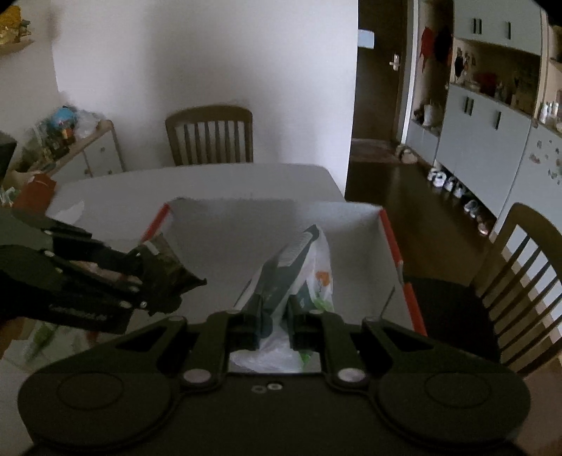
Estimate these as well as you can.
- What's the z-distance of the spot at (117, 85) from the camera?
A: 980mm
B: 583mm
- A: 980mm
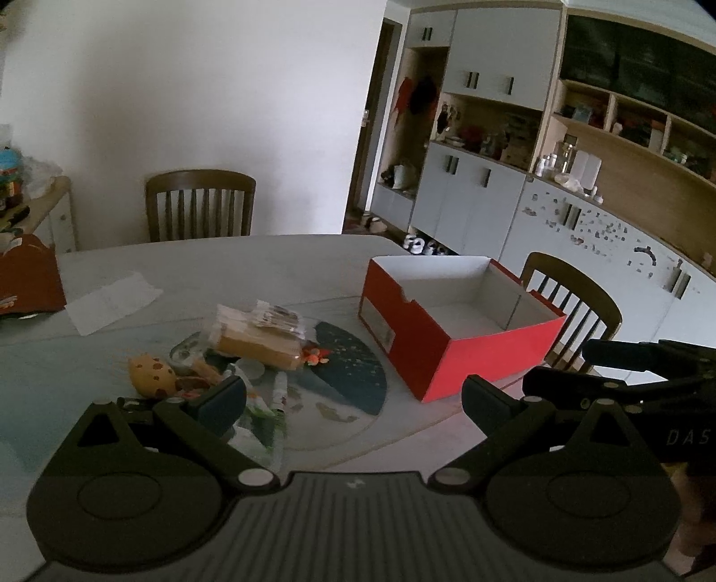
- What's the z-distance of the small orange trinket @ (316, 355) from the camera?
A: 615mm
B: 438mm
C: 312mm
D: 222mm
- B: 438mm
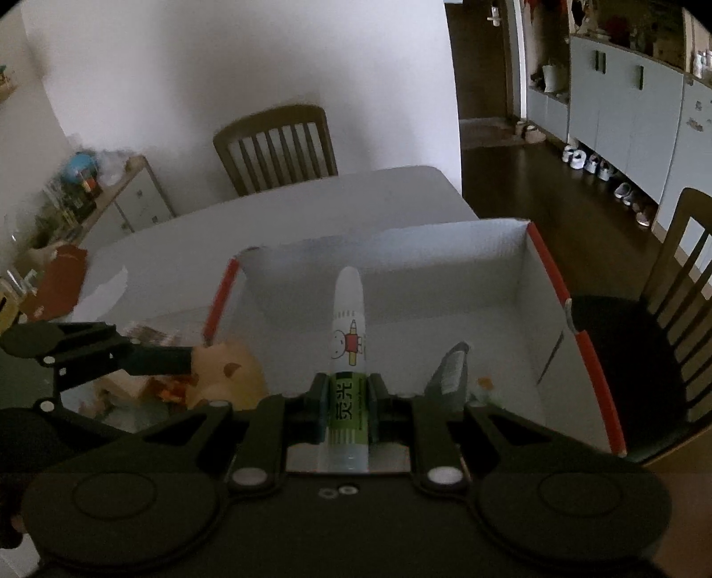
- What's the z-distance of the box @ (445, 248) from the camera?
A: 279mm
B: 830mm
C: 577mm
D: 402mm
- A: 279mm
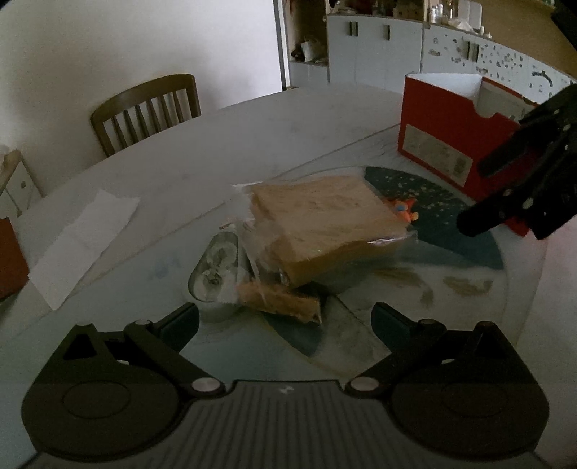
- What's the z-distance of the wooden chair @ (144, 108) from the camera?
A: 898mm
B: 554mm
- A: 898mm
